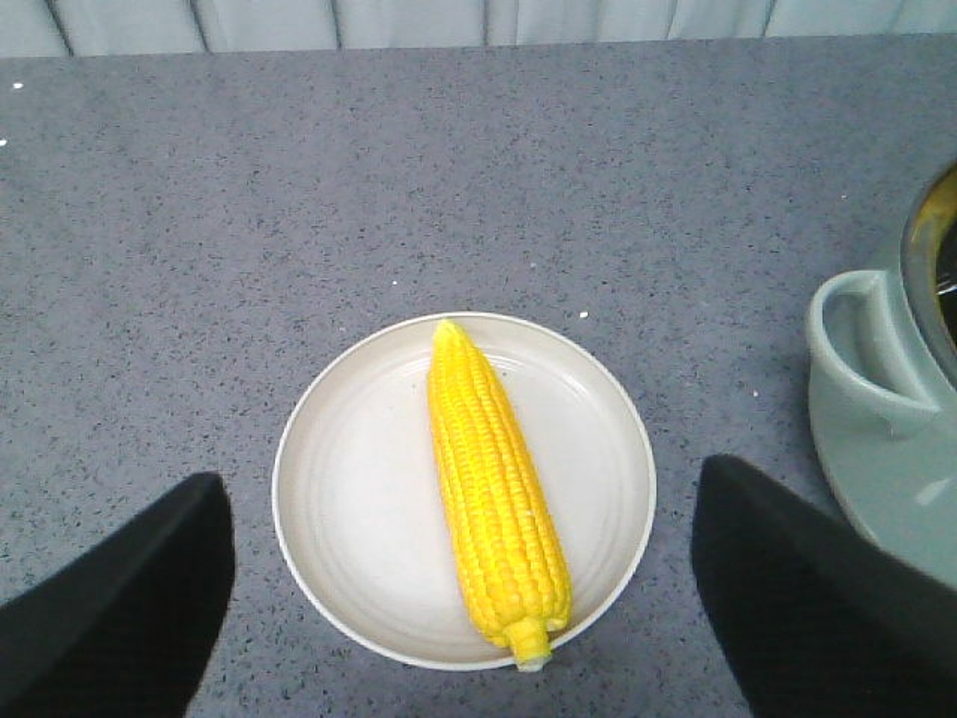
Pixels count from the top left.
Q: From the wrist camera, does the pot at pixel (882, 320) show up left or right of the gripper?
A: right
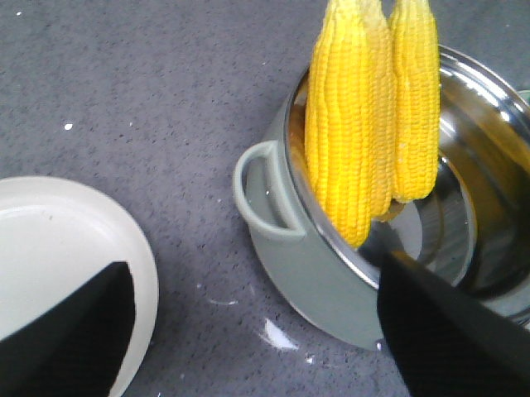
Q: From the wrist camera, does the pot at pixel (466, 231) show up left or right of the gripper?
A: right
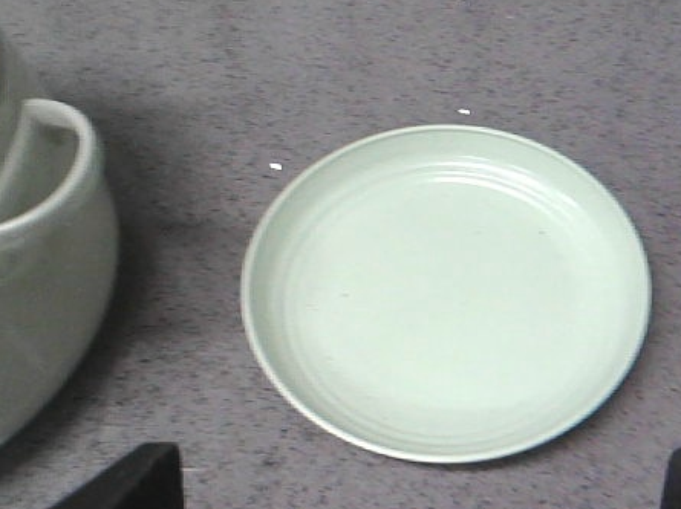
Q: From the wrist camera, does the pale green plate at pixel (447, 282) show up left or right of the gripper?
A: right
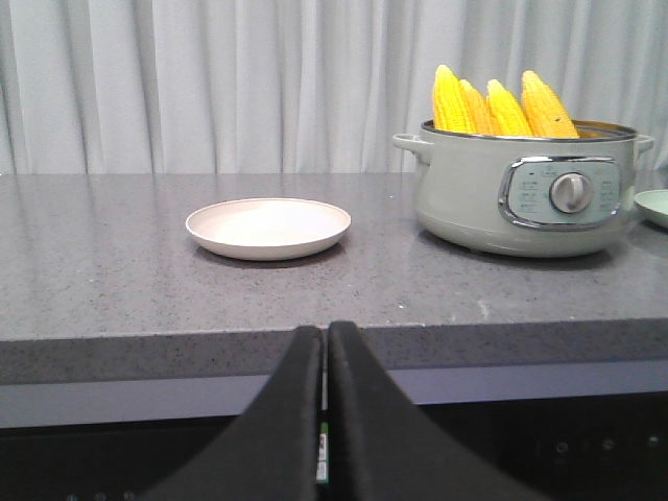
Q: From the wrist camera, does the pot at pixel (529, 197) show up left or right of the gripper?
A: right
